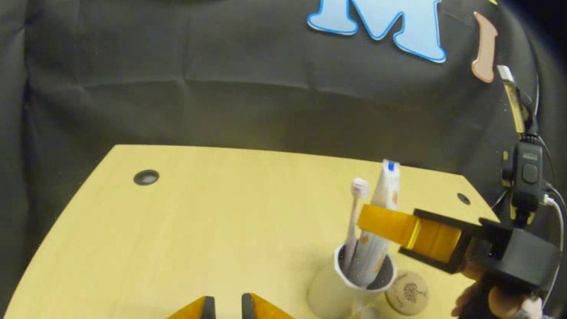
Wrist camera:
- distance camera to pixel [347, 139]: 71.8 cm
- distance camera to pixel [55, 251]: 26.1 cm
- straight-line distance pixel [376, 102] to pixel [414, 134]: 19.2 cm
